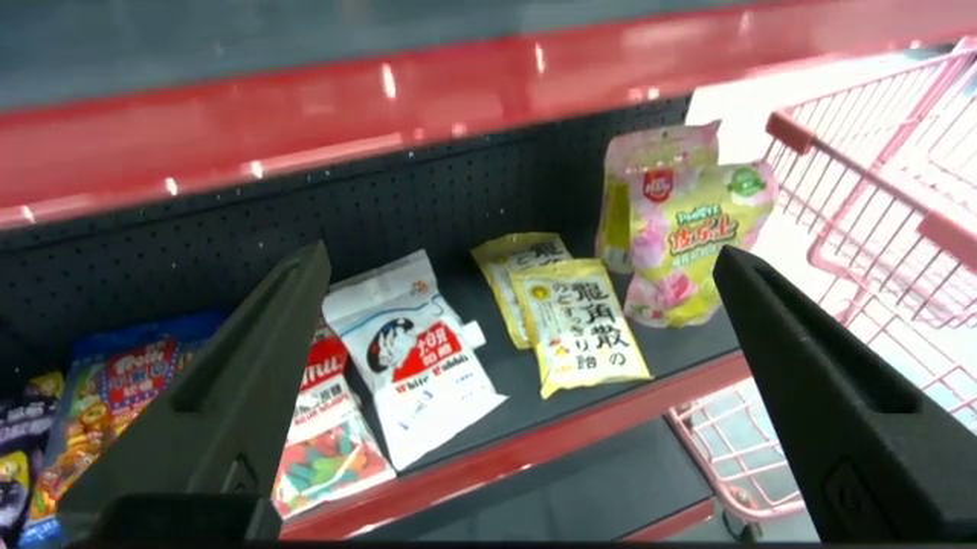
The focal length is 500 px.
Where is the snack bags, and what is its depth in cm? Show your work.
Location: (580, 319)
Edge pixels: (529, 337), (622, 311)
Apparent span = sqrt((622 - 529)^2 + (337 - 311)^2) = 97 px
Physical span ≈ 12.3 cm
Depth = focal length * physical span / apparent span = 500 * 12.3 / 97 = 63.4 cm
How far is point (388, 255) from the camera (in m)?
0.68
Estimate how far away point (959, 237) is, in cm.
44.7
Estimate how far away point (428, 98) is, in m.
0.23
